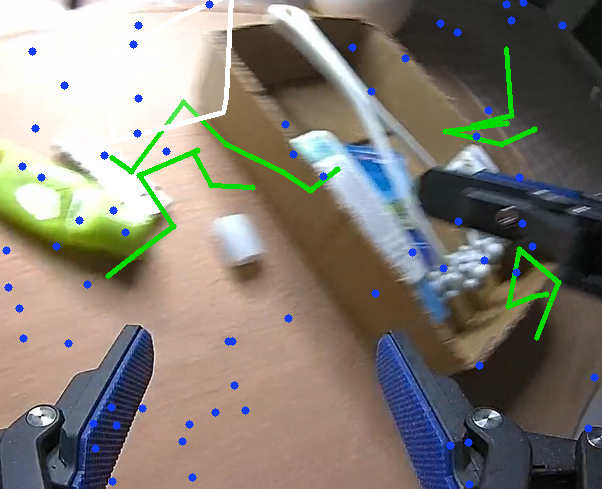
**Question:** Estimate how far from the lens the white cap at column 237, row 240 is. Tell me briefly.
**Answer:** Roughly 240 millimeters from the viewpoint.

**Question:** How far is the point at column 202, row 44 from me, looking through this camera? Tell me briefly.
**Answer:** Around 330 millimeters.

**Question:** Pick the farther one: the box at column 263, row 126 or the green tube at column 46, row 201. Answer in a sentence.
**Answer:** The more distant is the box.

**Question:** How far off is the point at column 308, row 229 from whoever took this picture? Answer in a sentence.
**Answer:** I'd say 251 millimeters.

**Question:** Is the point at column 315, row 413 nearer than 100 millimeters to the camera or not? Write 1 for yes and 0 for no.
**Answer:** 0

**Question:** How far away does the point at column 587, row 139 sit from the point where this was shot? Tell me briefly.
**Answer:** Roughly 662 millimeters.

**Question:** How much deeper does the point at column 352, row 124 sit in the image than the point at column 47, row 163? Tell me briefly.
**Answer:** 127 millimeters behind.

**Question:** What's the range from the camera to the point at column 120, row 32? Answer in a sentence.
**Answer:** I'd say 302 millimeters.

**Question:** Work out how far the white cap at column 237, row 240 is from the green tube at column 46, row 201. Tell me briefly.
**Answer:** Estimated: 113 millimeters.

